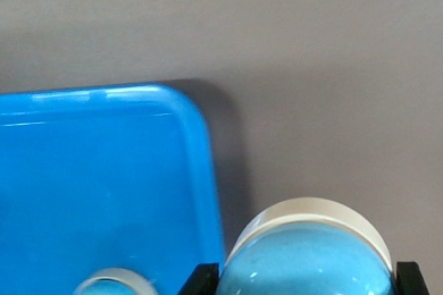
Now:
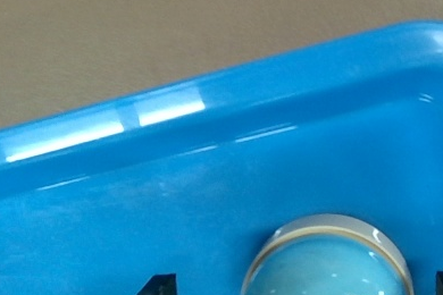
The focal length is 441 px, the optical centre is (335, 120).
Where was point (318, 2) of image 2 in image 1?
[128, 52]
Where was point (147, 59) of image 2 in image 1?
[35, 64]
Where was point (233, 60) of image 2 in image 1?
[81, 74]
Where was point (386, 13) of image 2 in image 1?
[162, 64]
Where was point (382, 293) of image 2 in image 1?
moved
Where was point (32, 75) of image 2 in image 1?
out of view
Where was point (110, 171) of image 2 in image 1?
[10, 121]
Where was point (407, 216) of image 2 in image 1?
[161, 169]
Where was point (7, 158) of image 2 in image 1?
out of view
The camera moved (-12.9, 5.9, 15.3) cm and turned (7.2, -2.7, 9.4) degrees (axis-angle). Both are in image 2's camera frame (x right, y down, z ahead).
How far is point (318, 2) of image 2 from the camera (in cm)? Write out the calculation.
Same point in image 1: (128, 52)
Lens distortion: small
With the camera's turn undone = (128, 52) rotated by (-7.2, 2.7, -9.4) degrees = (150, 140)
Parallax in x = 150 - 318 = -168 px
Pixels from centre = 150 - 335 = -185 px
Depth = (focal length * move right - pixels from centre * move ahead) / parallax = (441 * (-12.9) - (-185) * 15.3) / (-168) = (-5688.9 - (-2830.5)) / (-168) = -2858.4 / (-168) = 17.0 cm
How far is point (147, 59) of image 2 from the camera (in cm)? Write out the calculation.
Same point in image 1: (35, 64)
Lens distortion: small
With the camera's turn undone = (35, 64) rotated by (-7.2, 2.7, -9.4) degrees = (64, 167)
Parallax in y = 167 - 59 = 108 px
Pixels from centre = 167 - 120 = 47 px
Depth = (focal length * move down - pixels from centre * move ahead) / parallax = (441 * 5.9 - 47 * 15.3) / 108 = (2601.9 - 719.1) / 108 = 1882.8 / 108 = 17.4 cm
